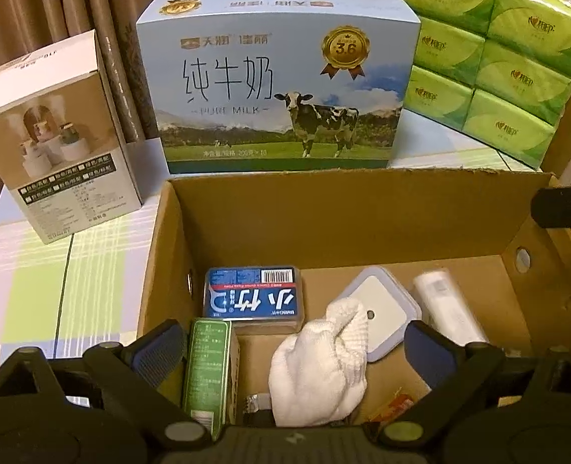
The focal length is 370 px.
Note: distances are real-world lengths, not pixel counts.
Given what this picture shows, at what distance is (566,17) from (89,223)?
0.600 m

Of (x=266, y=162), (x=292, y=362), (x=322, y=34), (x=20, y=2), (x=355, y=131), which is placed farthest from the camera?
(x=20, y=2)

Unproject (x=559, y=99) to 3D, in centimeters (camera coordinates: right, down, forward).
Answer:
(35.1, -17.2, 36.5)

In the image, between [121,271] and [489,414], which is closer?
[489,414]

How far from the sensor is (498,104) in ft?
1.419

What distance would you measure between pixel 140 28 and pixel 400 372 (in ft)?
1.277

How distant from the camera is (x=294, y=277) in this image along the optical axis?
318 millimetres

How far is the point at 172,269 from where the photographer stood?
0.781ft

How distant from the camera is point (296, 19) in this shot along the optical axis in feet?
0.980

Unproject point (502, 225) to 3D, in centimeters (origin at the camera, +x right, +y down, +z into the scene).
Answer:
(21.1, -0.7, 32.2)

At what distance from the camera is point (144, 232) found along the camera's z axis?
389 mm

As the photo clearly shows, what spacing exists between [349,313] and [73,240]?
31.2cm

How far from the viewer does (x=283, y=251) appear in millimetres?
331

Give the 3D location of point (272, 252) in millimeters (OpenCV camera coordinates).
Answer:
(-12, 18, 330)

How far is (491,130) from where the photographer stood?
0.466m

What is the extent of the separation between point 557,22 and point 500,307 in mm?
337

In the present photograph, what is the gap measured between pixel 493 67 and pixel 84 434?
1.737ft

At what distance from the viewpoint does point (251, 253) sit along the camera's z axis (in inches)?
12.94

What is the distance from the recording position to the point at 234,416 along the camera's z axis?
265mm

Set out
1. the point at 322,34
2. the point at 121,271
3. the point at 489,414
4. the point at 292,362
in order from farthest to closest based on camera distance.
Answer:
the point at 121,271
the point at 322,34
the point at 292,362
the point at 489,414

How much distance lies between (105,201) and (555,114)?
22.24 inches

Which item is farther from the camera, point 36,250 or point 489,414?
point 36,250

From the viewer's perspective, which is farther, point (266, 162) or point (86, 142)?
point (266, 162)
